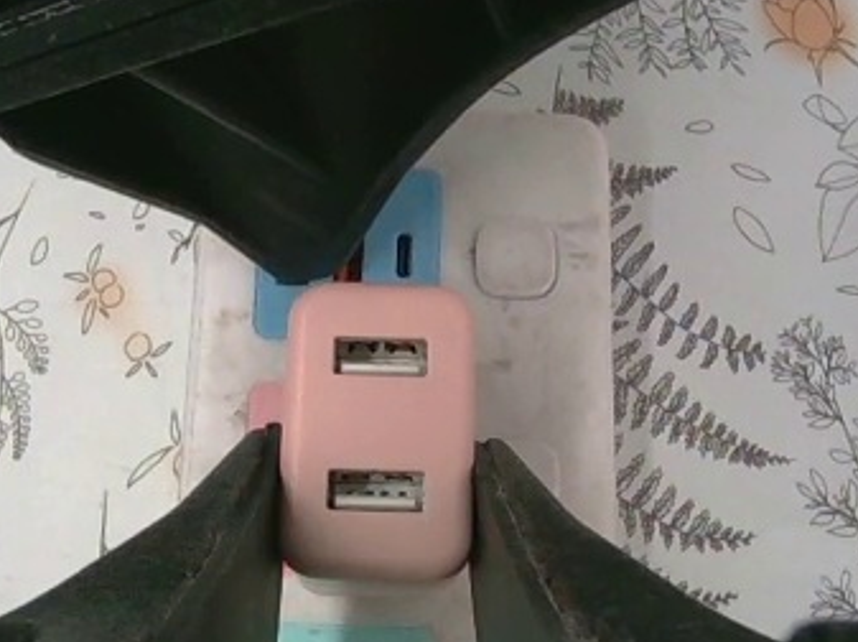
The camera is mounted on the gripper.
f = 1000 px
After swapping the positions of the white power strip and the pink plug in an editor, which side of the white power strip is the pink plug on, left or right?
right
If a pointer landed on the white power strip when it was meant for the pink plug, which direction would correct it, left or right?
left
